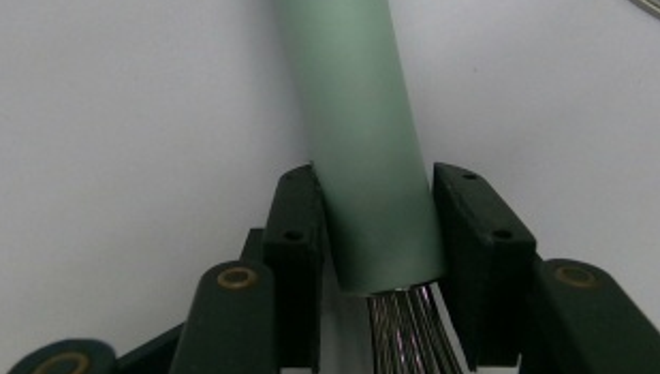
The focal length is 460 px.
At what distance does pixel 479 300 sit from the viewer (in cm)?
7.1

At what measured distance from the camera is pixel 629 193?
12.0 centimetres

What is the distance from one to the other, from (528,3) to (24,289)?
0.141 metres

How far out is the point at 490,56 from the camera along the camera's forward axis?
11.8 cm

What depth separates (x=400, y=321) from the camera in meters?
0.076

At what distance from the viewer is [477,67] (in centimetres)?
11.8

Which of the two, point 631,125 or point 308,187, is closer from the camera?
point 308,187

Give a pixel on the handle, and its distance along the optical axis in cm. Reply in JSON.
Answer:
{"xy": [357, 101], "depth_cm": 7.9}

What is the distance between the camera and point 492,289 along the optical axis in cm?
7.0

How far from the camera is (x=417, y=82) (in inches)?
4.55

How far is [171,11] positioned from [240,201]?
0.159 ft

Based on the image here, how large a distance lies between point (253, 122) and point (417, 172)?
0.150ft

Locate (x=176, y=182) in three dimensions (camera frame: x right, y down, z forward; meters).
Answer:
(-0.036, -0.001, 0.107)

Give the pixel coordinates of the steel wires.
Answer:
[421,364]

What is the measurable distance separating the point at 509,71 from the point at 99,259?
110 millimetres

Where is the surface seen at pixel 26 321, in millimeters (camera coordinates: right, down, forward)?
(-67, 30, 101)

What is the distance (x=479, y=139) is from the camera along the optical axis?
0.116 m

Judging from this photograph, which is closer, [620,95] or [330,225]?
[330,225]
